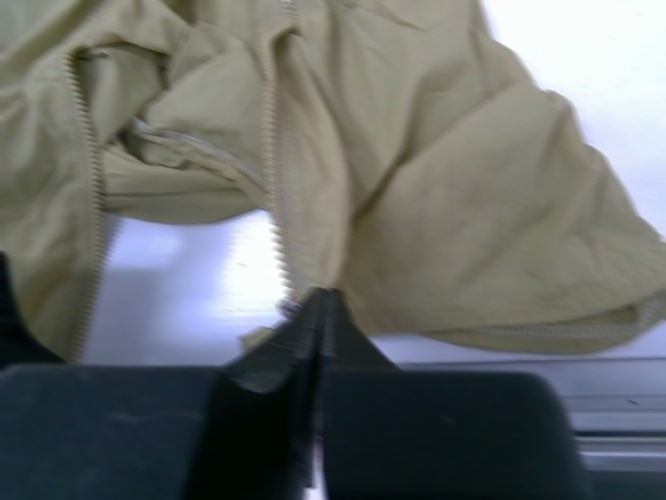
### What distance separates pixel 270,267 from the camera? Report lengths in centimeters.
In this image, the depth of pixel 270,267 is roughly 24.6 cm.

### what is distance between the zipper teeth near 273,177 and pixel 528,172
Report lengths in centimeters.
The zipper teeth near 273,177 and pixel 528,172 sit about 12.3 cm from each other.

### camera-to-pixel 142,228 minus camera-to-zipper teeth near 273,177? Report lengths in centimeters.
The difference in camera distance, pixel 142,228 minus the zipper teeth near 273,177, is 6.5 cm.

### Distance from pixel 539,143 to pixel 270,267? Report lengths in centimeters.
The distance of pixel 270,267 from pixel 539,143 is about 16.0 cm.

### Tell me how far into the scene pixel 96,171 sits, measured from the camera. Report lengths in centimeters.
The distance between the lens and pixel 96,171 is 24.3 cm.

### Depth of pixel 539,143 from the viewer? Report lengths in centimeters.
The z-distance from the camera to pixel 539,143 is 19.3 cm.

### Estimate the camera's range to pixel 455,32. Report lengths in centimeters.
Measured from the camera, pixel 455,32 is 21.1 cm away.

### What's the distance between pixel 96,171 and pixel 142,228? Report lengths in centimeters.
The vector from pixel 96,171 to pixel 142,228 has a length of 4.3 cm.

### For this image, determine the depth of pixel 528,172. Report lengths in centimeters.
The camera sees pixel 528,172 at a depth of 19.6 cm.

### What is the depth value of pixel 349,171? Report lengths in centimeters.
Pixel 349,171 appears at a camera distance of 21.8 cm.

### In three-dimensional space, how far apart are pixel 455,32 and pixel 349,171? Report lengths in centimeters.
Straight-line distance, pixel 455,32 to pixel 349,171: 9.0 cm.

